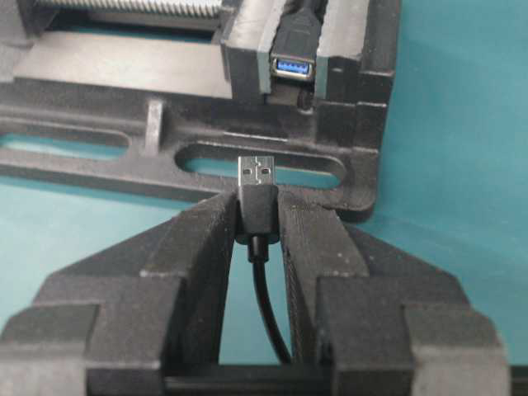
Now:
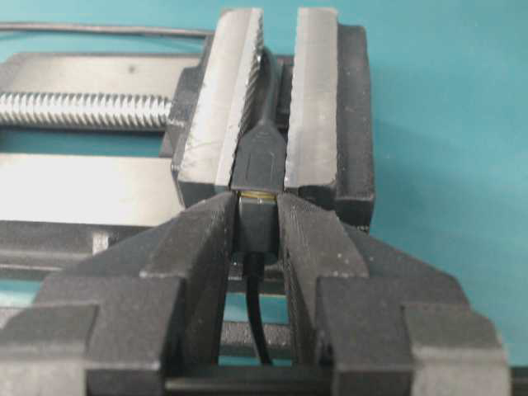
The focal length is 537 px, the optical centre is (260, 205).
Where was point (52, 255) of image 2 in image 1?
[113, 119]
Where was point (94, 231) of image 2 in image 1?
[150, 98]
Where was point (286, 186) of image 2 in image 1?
[318, 55]
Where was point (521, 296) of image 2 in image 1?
[522, 187]
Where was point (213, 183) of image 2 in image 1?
[256, 50]
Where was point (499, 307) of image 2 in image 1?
[500, 194]
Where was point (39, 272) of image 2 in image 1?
[101, 135]
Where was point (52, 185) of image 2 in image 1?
[117, 59]
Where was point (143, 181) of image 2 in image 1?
[195, 61]
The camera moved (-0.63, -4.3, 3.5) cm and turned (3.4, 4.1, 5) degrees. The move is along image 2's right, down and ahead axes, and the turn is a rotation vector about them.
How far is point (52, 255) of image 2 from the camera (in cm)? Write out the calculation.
In image 1: (113, 119)
Lens distortion: small
With the camera's turn undone = (113, 119) rotated by (-3.4, -4.1, -5) degrees = (66, 165)
Parallax in y = 165 - 255 = -90 px
Pixels from centre = 165 - 205 = -40 px
Depth = (focal length · move down - pixels from centre · move ahead) / parallax = (537 · (-4.3) - (-40) · 3.5) / (-90) = (-2309.1 - (-140)) / (-90) = -2169.1 / (-90) = 24.1 cm
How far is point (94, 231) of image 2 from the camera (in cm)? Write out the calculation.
In image 1: (150, 98)
Lens distortion: small
With the camera's turn undone = (150, 98) rotated by (-3.4, -4.1, -5) degrees = (103, 141)
Parallax in y = 141 - 231 = -90 px
Pixels from centre = 141 - 205 = -64 px
Depth = (focal length · move down - pixels from centre · move ahead) / parallax = (537 · (-4.3) - (-64) · 3.5) / (-90) = (-2309.1 - (-224)) / (-90) = -2085.1 / (-90) = 23.2 cm
